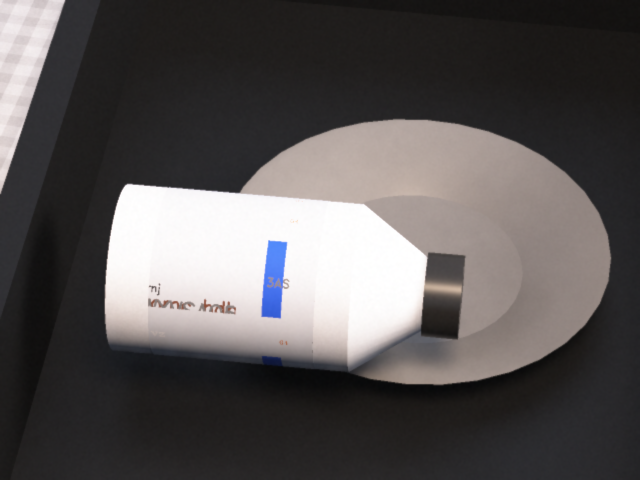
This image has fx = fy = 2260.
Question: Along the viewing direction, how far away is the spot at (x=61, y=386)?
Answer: Its depth is about 826 mm.

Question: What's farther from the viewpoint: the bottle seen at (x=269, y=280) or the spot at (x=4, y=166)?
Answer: My answer is the spot at (x=4, y=166).

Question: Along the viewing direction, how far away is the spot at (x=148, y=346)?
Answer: Approximately 793 mm.

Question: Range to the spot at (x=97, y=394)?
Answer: 823 mm.

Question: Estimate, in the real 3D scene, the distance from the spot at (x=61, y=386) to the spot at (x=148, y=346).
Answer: ~50 mm

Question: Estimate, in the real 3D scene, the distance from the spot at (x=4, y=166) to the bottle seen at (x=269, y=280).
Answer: 188 mm or so.

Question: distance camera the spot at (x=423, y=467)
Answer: I'd say 801 mm.

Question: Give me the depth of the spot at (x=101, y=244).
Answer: Looks like 882 mm.

